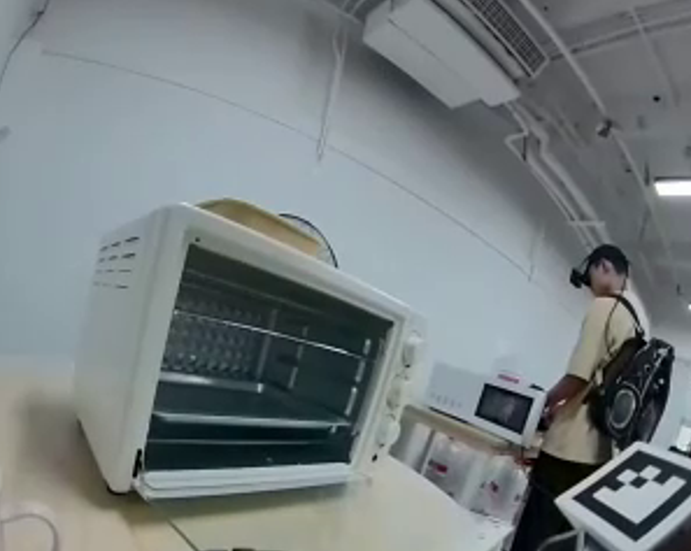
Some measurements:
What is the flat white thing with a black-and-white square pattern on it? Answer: It is a fiducial marker board.
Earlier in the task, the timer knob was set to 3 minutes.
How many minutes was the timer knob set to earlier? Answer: The timer knob was set to 3 minutes.
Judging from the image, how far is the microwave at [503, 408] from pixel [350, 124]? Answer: 1.8 metres
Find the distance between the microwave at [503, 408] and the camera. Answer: 1.5 metres
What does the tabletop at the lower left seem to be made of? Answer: It seems to be made of light-coloured wood or a wood-look laminate.
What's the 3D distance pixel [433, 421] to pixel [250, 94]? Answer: 1.9 metres
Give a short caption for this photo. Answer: Open countertop appliance in a white-walled room
